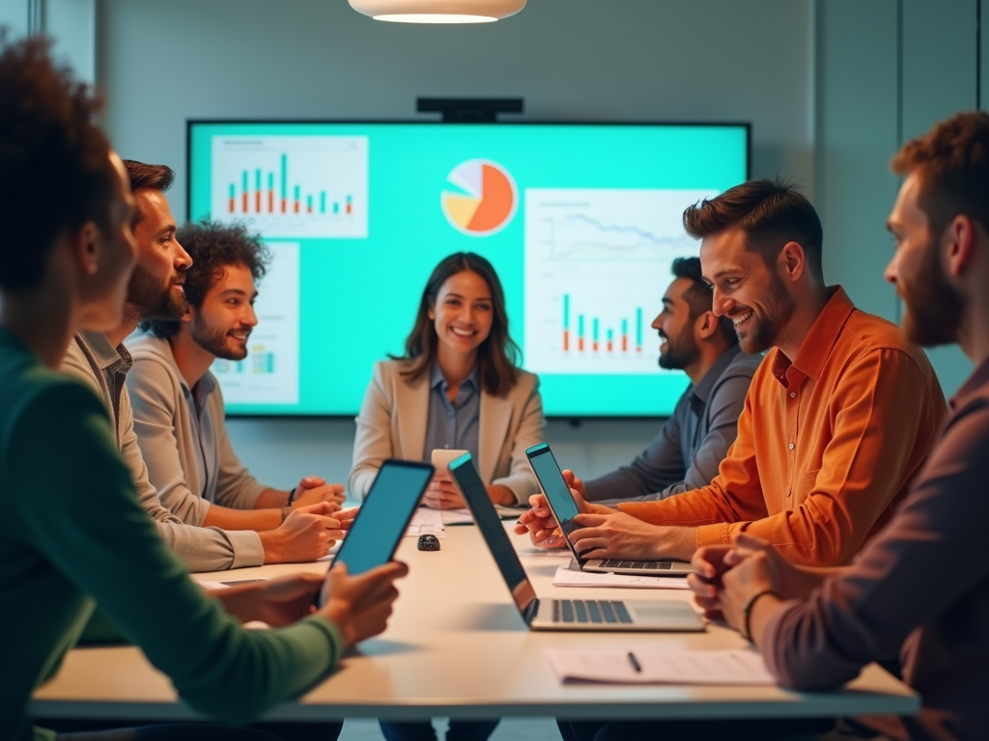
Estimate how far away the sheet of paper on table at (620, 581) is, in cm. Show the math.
Edge pixels: (554, 576), (685, 578)
True size ≈ 25.2 cm
Size in pixels = √((685 − 554)² + (578 − 576)²) = 131 px
Focal length ≈ 1090 px
Distance = focal length × true size / size in pixels = 1090 × 25.2 / 131 = 209.7 cm
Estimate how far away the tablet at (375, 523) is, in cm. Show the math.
Edge pixels: (412, 461), (354, 575)
True size ≈ 18.7 cm
Size in pixels = √((412 − 354)² + (575 − 461)²) = 128 px
Distance = focal length × true size / size in pixels = 1090 × 18.7 / 128 = 159.2 cm
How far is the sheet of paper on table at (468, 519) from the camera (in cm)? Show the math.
Edge pixels: (441, 517), (525, 510)
True size ≈ 24.2 cm
Size in pixels = √((525 − 441)² + (517 − 510)²) = 84 px
Distance = focal length × true size / size in pixels = 1090 × 24.2 / 84 = 314.0 cm
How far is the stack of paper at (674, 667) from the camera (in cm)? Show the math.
Edge pixels: (551, 666), (766, 667)
True size ≈ 28.9 cm
Size in pixels = √((766 − 551)² + (667 − 666)²) = 215 px
Distance = focal length × true size / size in pixels = 1090 × 28.9 / 215 = 146.5 cm
